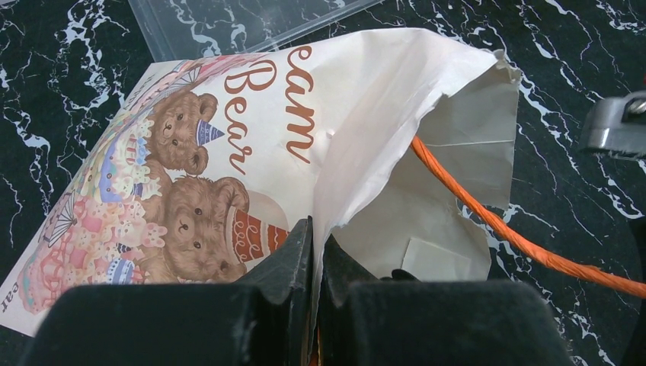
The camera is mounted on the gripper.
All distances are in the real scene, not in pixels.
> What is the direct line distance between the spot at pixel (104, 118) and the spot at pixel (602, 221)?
53 cm or so.
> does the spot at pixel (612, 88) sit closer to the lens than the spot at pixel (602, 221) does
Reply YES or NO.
NO
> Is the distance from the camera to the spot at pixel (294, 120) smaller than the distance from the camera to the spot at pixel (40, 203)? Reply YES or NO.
YES
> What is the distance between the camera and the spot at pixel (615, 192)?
Looks like 32 cm.
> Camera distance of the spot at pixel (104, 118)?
The depth is 37 cm.
